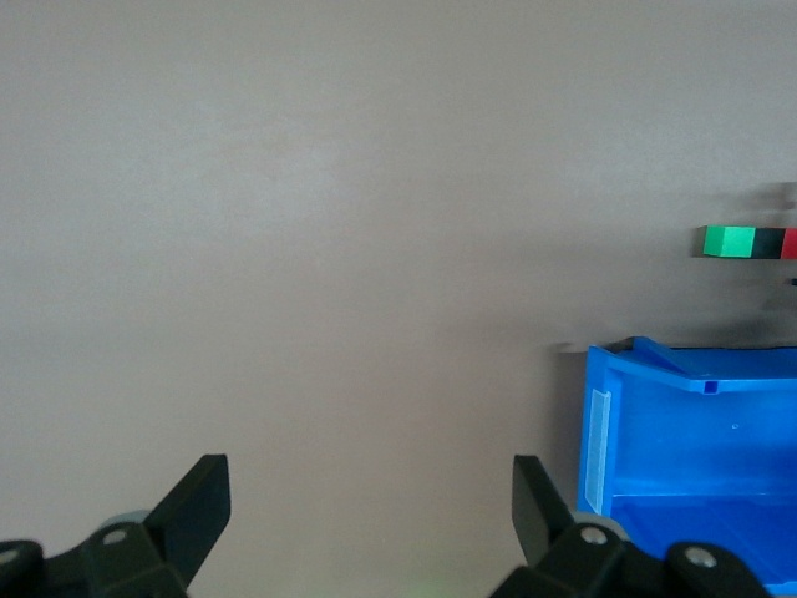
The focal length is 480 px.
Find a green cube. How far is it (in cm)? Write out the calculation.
Position in the image: (726, 242)
Edge pixels: (728, 257), (730, 227)
Size in the image = √((730 − 728)² + (257 − 227)²) = 30 px
Real size ≈ 3.4 cm
Distance = focal length × real size ÷ size in the image = 480 × 3.4 ÷ 30 = 54.4 cm
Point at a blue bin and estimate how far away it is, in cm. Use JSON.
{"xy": [690, 439], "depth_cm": 62.5}
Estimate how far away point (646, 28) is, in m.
0.539
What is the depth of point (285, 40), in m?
0.552
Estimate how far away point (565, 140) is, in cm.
56.4
